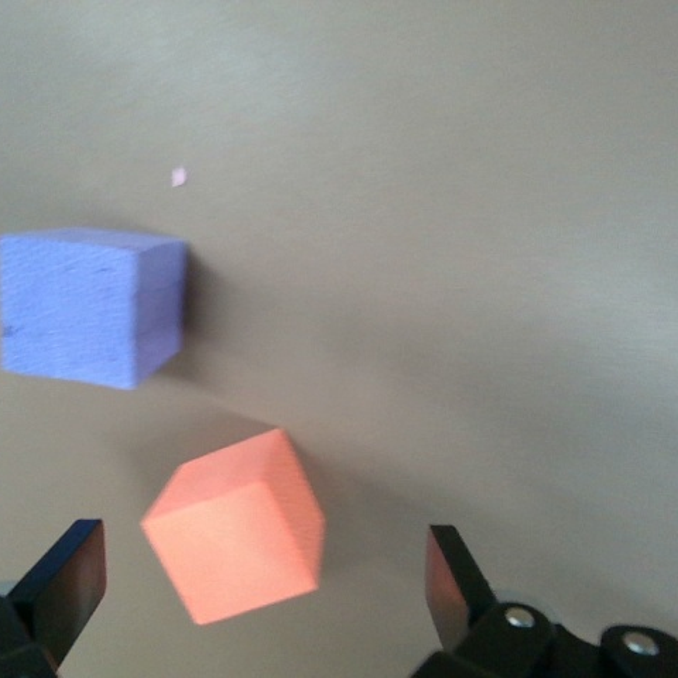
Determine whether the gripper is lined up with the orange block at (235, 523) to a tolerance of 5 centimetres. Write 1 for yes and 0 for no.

1

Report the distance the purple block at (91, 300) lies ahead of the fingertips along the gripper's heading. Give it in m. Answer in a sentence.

In the pointing direction, the distance still to close between the jaws and the purple block at (91, 300) is 0.07 metres.

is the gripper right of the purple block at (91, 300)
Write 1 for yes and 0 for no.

1

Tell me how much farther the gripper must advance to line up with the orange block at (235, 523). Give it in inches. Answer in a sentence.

Along where the gripper points, the separation between its tips and the orange block at (235, 523) is 3 inches.

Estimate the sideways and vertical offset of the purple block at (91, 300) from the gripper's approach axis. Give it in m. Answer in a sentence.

The alignment correction needed for the purple block at (91, 300) in the gripper's own frame is 0.08 metres to the left and 0.08 metres up.

